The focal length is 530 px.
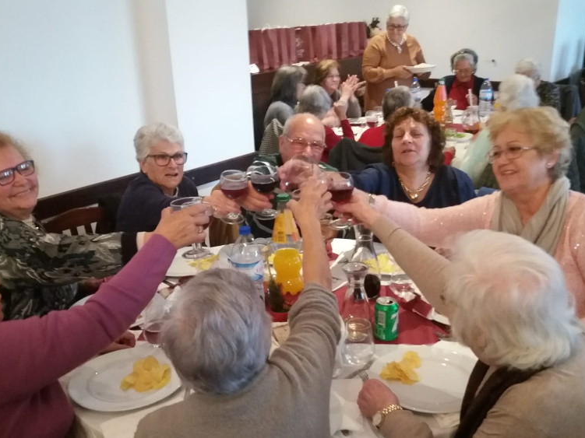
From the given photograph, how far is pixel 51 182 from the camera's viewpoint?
3111mm

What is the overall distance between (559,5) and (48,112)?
5.93 metres

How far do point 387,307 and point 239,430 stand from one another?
74 cm

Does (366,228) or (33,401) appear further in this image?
(366,228)

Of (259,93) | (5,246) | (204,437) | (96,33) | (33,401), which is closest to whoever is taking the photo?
(204,437)

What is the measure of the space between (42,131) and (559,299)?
2.84m

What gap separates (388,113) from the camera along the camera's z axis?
12.5ft

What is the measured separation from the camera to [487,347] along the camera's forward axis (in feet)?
3.69

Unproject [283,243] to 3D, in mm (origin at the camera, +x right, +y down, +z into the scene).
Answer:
(-34, 98, 2108)

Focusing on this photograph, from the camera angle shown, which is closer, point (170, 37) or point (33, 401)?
point (33, 401)

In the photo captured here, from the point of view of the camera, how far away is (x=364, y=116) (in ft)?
19.2

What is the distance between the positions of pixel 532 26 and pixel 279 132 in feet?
14.2

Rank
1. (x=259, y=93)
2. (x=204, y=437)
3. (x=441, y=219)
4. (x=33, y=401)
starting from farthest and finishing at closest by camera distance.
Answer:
(x=259, y=93) → (x=441, y=219) → (x=33, y=401) → (x=204, y=437)

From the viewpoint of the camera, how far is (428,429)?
127cm

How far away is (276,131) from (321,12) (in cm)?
471

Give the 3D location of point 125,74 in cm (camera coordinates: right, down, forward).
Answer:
(-106, -92, 340)

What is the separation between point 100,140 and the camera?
3.33m

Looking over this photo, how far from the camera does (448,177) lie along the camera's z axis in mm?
2671

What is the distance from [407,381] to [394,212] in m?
0.88

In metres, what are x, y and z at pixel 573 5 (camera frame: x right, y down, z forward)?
(3.57, -2.72, 6.74)

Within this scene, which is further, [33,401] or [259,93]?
[259,93]

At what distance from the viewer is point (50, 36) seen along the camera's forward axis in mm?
3000

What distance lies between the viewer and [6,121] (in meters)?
2.89
